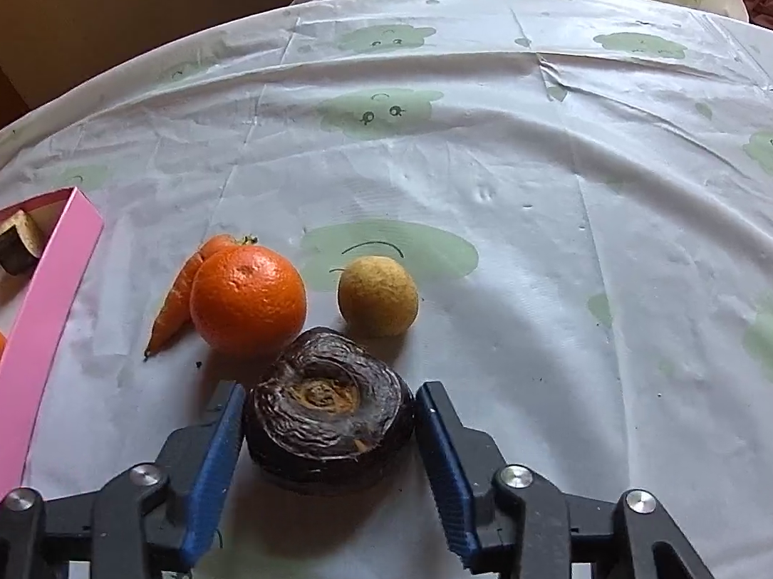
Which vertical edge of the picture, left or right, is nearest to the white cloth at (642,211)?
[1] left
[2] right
2
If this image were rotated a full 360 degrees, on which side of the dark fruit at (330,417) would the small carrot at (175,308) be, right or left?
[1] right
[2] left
2
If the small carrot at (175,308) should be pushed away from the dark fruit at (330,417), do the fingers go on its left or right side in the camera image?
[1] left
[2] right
2
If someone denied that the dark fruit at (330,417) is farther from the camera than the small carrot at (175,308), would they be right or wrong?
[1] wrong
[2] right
2
